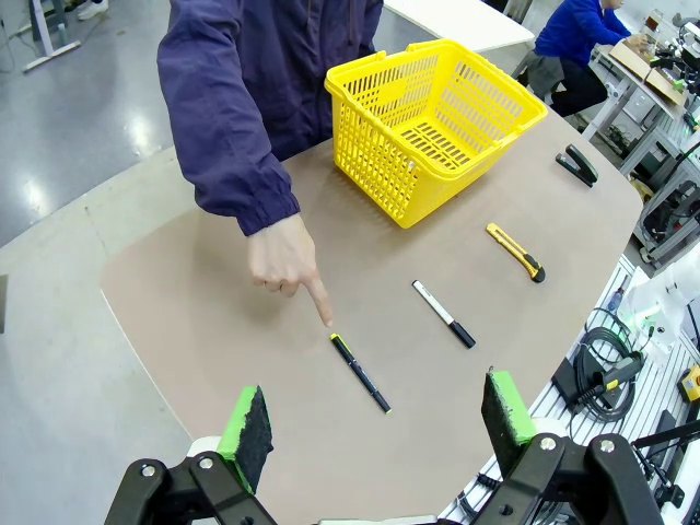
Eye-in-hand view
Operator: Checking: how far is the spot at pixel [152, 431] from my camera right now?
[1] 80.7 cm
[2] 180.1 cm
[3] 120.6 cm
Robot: 3
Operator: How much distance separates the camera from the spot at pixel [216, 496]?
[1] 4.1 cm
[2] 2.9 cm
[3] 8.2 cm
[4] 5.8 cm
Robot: 3
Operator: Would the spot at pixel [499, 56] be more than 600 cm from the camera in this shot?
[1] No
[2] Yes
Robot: 1
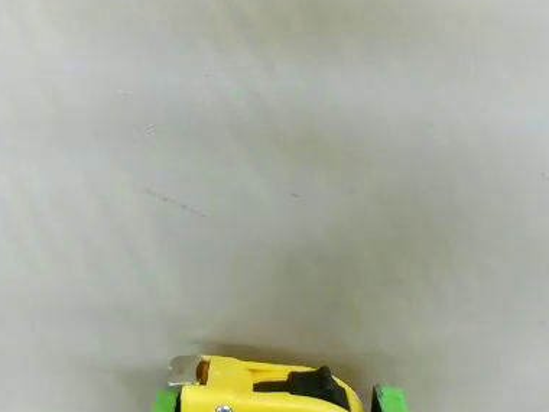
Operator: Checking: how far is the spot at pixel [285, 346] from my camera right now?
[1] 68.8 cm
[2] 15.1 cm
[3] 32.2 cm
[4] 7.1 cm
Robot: 2
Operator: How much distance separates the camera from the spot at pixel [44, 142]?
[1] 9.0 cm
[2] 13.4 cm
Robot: 2
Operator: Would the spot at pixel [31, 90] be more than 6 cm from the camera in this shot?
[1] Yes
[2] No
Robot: 1
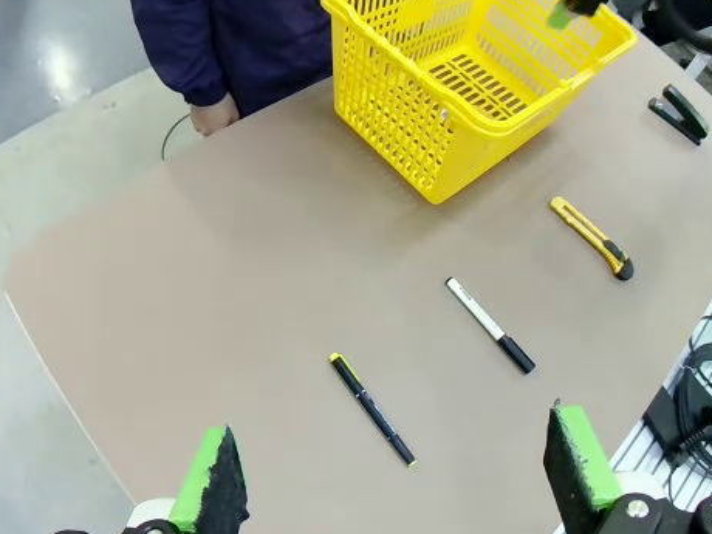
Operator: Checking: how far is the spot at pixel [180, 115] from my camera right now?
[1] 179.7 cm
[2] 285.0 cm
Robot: 1
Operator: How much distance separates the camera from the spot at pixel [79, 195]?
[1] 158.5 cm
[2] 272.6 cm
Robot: 1
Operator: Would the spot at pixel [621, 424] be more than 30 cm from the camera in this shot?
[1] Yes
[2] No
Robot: 1
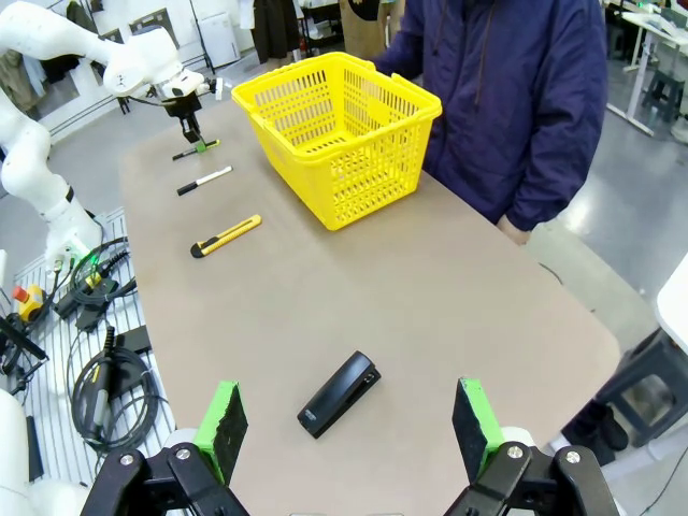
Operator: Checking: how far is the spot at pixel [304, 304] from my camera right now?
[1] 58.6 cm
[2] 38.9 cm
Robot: 1
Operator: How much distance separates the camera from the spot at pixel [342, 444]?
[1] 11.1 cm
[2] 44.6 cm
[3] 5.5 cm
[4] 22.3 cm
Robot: 2
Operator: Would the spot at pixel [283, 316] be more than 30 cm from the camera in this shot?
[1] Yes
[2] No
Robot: 1
